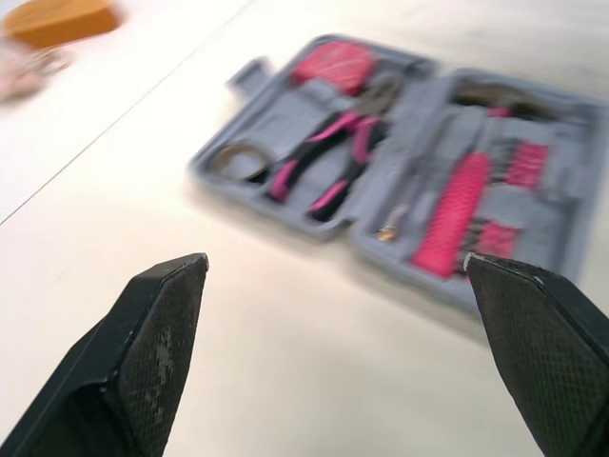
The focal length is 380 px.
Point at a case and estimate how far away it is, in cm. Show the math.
Location: (400, 171)
Opposite edges: (219, 130), (589, 222)
Size in pixels = √((589 − 219)² + (222 − 130)²) = 381 px
Actual size ≈ 24.5 cm
Distance = focal length × actual size / size in pixels = 380 × 24.5 / 381 = 24.4 cm
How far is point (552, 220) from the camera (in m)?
0.233
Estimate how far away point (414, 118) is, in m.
0.271
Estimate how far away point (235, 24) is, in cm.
41.6
